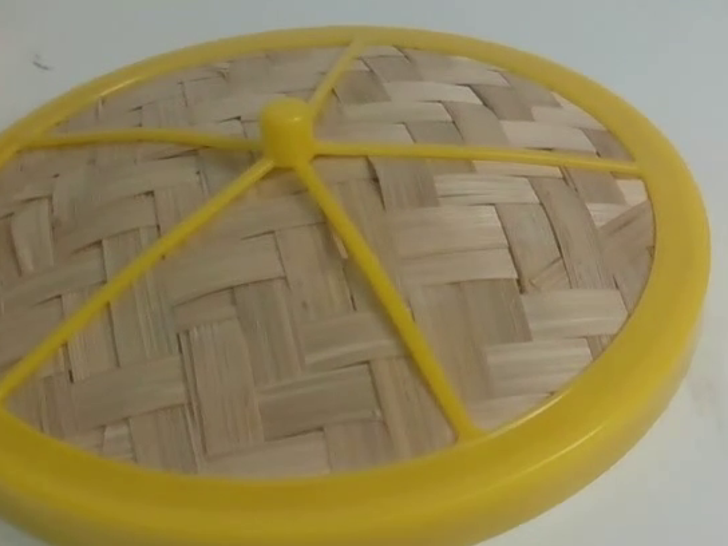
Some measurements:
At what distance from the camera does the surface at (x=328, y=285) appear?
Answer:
300 millimeters
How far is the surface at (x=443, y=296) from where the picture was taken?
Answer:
298 millimeters
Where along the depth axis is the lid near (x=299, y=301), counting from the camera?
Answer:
297 millimeters
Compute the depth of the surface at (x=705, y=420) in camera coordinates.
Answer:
297 millimeters
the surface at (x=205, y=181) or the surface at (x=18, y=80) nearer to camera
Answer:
the surface at (x=205, y=181)
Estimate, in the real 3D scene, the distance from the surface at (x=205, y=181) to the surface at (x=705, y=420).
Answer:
145 millimeters
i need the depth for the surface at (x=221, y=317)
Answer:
296 millimeters
